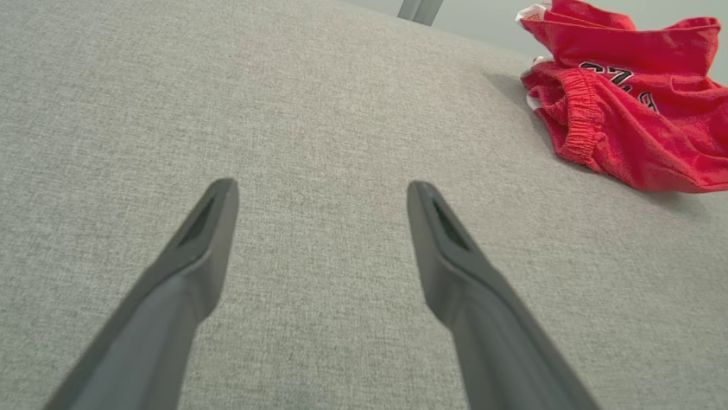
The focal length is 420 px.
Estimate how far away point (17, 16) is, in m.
0.257
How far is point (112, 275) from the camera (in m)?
0.162
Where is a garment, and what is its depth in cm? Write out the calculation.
Position in the image: (646, 123)
Opposite edges: (625, 182), (653, 31)
Apparent span = √((653 − 625)² + (182 − 31)²) = 154 px
Real span ≈ 11.0 cm
Distance = focal length × real span / apparent span = 420 × 11.0 / 154 = 30.0 cm
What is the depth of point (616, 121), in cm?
29.1
